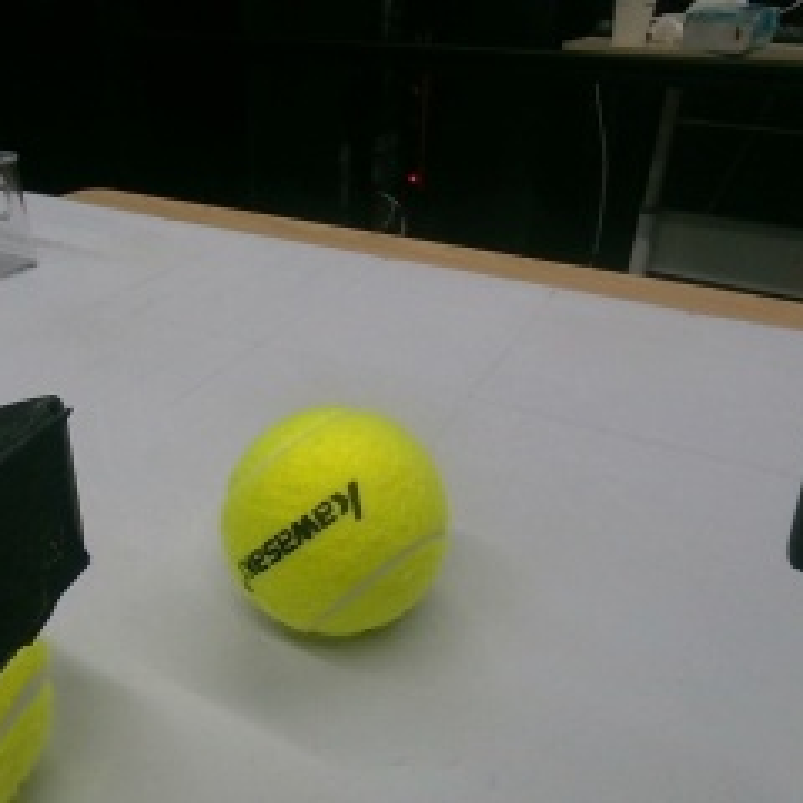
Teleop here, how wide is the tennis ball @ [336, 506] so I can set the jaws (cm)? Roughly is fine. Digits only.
6

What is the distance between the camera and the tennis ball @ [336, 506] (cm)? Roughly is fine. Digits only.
18

